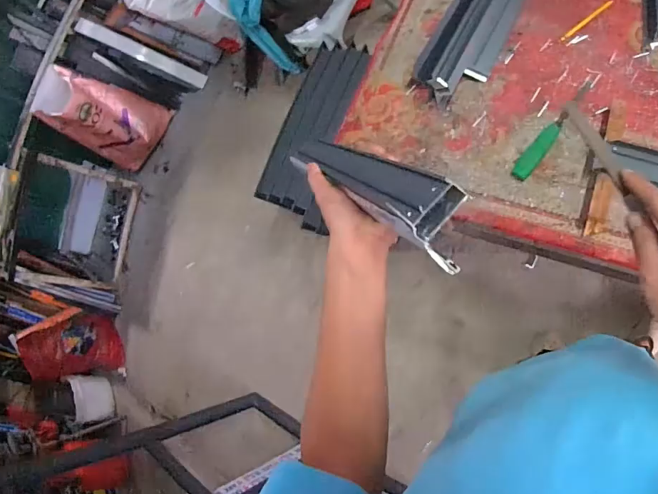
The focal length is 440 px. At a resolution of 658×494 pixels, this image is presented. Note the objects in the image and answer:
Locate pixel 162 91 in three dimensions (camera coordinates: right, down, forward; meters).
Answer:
(-1.046, -0.888, 2.376)

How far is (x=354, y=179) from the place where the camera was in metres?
0.439

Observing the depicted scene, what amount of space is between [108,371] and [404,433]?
1910 mm

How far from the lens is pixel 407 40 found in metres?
0.817

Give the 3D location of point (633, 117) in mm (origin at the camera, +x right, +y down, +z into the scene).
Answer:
(494, -221, 575)

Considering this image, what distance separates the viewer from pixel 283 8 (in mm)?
1381

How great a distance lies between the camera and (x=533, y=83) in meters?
0.670

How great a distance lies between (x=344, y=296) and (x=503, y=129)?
0.463 meters

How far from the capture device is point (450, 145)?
733 mm

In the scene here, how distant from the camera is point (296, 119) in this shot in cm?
124.0

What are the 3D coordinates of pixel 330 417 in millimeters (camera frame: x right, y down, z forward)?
(-4, 157, 389)

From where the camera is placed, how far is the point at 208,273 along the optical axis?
200.6 centimetres

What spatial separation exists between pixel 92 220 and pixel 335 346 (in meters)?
2.871

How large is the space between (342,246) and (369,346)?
0.099 meters

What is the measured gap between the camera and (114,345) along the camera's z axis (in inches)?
94.15

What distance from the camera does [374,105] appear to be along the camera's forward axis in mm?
826
